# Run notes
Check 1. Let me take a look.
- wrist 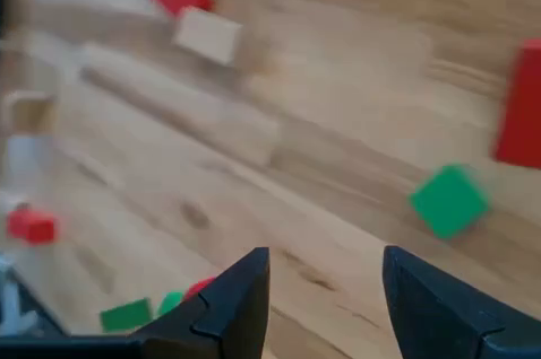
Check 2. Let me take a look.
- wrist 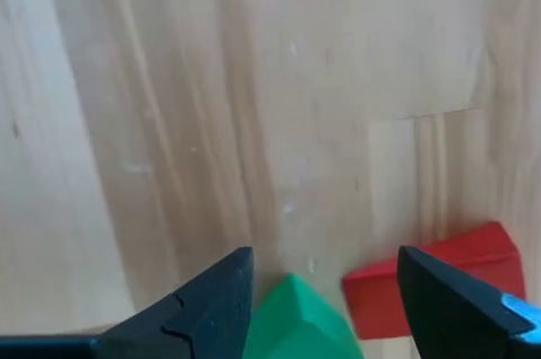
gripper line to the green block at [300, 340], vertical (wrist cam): 0.9 inches down
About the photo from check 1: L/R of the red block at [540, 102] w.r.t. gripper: right
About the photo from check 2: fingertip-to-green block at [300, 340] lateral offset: 0.4 inches to the left
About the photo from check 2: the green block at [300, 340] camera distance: 4.3 inches
